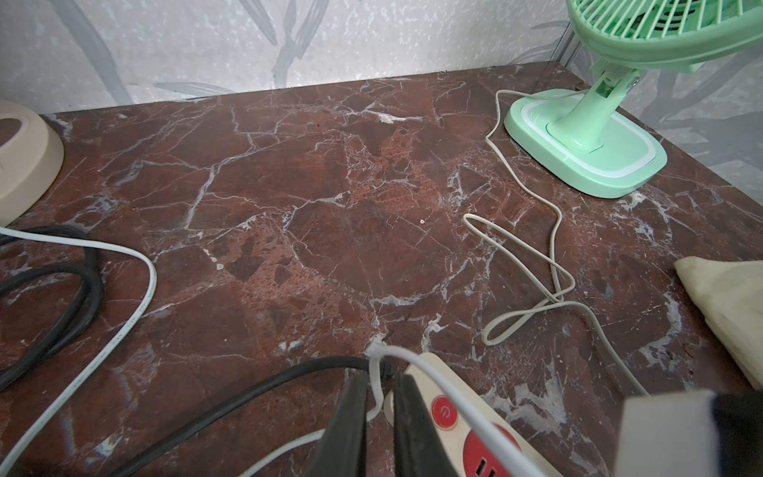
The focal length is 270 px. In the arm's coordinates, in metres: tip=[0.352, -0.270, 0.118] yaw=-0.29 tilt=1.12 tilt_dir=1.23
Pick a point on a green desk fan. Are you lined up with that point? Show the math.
Green desk fan: at (585, 144)
Where the gripper would land if lowered straight down: (362, 420)
Offset right in the image ≈ 0.282 m
Offset up in the image ≈ 0.288 m
Image right, in the arm's axes = (cos(yaw), sin(yaw)) = (cos(-0.29), sin(-0.29)) = (0.958, -0.286)
Image up, in the arm's axes = (-sin(yaw), cos(yaw)) = (0.286, 0.958)
Move = offset right × image right + offset up × image up = 0.282 × (0.958, -0.286) + 0.288 × (0.286, 0.958) = (0.353, 0.195) m
New position = tip + move = (0.352, -0.270) + (0.353, 0.195) = (0.705, -0.075) m
Distance to move = √(0.353² + 0.195²) = 0.403 m
Lined up (within 0.02 m)? 0.403 ≥ 0.02, so no
